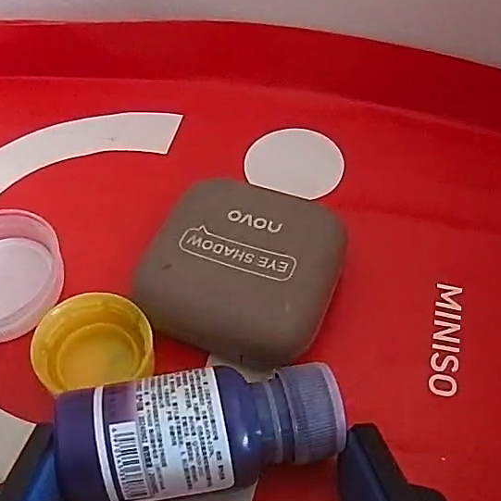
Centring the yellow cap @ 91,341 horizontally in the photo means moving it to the right.
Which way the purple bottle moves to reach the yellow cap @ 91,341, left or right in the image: left.
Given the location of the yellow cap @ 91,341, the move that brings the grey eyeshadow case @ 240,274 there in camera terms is 3.7 cm left, 1.7 cm down and 0.4 cm forward.
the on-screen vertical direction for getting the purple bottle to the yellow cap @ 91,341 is up
